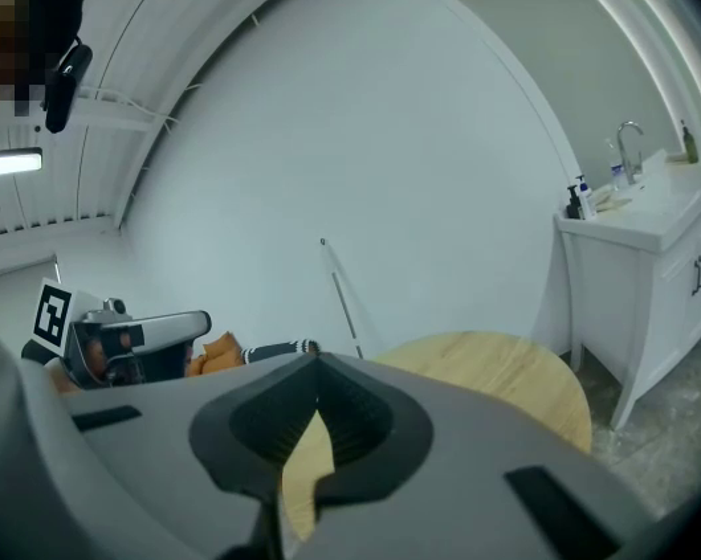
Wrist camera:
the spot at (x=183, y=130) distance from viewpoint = 98.7 centimetres
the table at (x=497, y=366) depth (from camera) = 38.1 centimetres
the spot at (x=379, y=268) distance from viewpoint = 92.8 centimetres
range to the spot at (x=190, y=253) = 129.0 centimetres
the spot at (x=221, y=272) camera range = 123.0 centimetres
